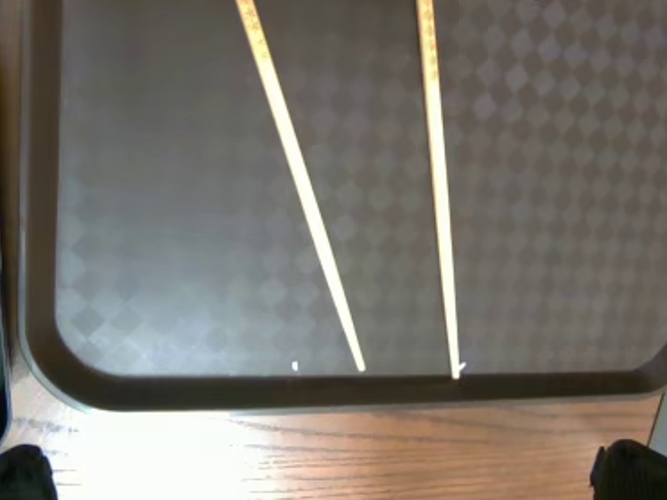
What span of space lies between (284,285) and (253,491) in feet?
0.391

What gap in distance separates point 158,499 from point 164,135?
0.188 metres

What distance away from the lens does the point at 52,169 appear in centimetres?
25.4

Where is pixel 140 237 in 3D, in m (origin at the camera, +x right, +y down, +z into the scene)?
(-0.091, -0.006, 0.273)

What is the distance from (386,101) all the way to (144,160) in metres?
0.123

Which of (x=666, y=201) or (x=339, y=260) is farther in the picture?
(x=666, y=201)

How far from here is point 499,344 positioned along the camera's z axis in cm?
35.2

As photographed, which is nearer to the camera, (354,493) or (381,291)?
(381,291)

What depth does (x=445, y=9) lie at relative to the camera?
30.1cm

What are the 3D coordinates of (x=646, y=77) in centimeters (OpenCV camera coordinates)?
(18.5, -10.2, 34.9)

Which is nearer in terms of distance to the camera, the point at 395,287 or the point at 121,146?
the point at 121,146

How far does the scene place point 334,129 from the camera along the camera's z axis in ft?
0.963

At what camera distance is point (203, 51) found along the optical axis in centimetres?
26.6

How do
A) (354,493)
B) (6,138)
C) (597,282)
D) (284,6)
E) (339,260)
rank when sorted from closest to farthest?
(6,138) → (284,6) → (339,260) → (354,493) → (597,282)

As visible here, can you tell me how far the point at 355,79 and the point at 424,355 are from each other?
15.8 centimetres

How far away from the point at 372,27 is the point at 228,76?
76mm

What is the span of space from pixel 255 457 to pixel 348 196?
5.94 inches

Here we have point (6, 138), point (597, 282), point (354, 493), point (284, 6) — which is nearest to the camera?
point (6, 138)

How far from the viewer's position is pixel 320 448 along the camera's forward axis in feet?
1.073

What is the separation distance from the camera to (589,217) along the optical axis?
355 millimetres

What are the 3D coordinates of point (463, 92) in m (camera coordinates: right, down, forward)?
(0.069, -0.084, 0.313)

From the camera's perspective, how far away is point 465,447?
1.181 ft

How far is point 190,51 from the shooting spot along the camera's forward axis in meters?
0.265
